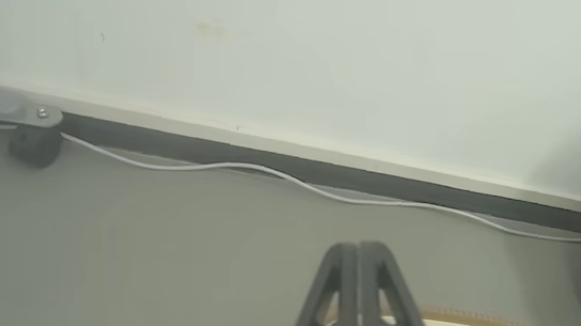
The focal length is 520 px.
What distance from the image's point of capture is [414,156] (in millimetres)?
802

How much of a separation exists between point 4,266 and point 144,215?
0.561 feet

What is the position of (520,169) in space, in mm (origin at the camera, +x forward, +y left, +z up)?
(798, -375, -8)

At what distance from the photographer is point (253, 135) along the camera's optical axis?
0.791 metres

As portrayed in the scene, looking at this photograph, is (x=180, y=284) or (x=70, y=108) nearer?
(x=180, y=284)

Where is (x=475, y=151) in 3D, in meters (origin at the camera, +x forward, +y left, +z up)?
(0.784, -0.292, 0.020)

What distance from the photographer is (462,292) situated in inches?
27.67

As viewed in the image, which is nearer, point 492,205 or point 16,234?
point 16,234

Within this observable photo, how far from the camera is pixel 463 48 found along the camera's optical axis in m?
0.680

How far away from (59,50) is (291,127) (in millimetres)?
319

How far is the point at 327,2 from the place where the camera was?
663 millimetres

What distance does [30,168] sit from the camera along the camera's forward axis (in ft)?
2.490

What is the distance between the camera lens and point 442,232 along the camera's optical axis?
2.615 feet

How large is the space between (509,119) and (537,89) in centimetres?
5.9

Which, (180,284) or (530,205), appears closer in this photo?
(180,284)

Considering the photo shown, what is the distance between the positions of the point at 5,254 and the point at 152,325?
0.195 metres

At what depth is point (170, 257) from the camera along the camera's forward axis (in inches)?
26.57

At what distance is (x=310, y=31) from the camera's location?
2.259 feet

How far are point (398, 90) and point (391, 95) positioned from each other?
0.045 ft

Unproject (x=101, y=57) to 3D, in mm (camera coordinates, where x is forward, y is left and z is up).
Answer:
(742, 242, 137)

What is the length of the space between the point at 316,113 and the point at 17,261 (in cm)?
42.0
